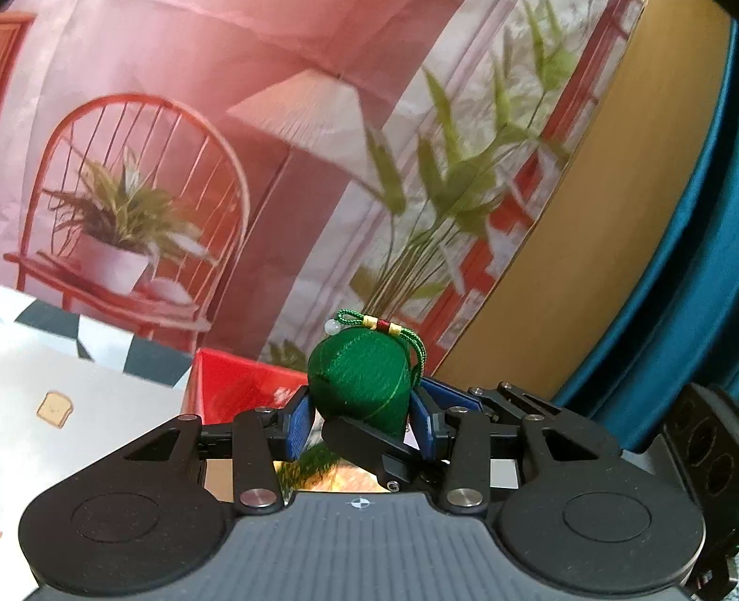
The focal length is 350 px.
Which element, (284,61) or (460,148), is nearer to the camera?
(284,61)

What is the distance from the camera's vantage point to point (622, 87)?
0.528m

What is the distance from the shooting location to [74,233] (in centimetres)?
41.2

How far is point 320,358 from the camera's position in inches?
5.42

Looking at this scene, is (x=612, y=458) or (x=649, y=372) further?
(x=649, y=372)

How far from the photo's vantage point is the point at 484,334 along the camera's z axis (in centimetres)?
74.2

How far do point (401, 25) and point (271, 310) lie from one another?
51.6 cm

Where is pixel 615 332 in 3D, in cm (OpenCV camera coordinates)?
(53.4, 6.4, 62.2)

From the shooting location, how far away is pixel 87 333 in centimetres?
36.0

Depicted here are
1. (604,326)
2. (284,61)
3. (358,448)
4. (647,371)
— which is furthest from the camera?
(604,326)

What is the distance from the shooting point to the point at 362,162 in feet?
1.660

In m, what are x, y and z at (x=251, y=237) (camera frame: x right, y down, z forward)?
(-0.183, -0.098, 0.519)

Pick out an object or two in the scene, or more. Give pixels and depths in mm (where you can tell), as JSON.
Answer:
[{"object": "green thread-wrapped soft pouch", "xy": [360, 381]}, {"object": "red container", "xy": [236, 388], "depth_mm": 323}, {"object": "teal curtain", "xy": [686, 229]}]

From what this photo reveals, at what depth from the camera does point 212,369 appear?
0.303 metres

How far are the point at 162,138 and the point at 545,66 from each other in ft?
2.158

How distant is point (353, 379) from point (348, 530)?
0.266 feet

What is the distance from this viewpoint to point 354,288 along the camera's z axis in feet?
2.015

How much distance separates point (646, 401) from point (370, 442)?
611 millimetres
